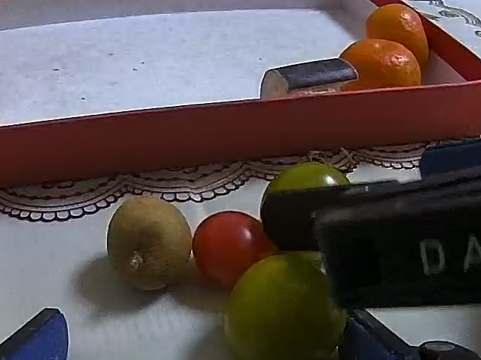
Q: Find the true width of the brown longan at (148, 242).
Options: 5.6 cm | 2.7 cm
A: 2.7 cm
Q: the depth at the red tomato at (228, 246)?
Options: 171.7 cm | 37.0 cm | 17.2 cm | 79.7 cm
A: 17.2 cm
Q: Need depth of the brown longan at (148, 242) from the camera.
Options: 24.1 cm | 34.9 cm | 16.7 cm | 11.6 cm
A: 16.7 cm
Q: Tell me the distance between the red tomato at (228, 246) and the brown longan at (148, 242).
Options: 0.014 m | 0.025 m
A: 0.025 m
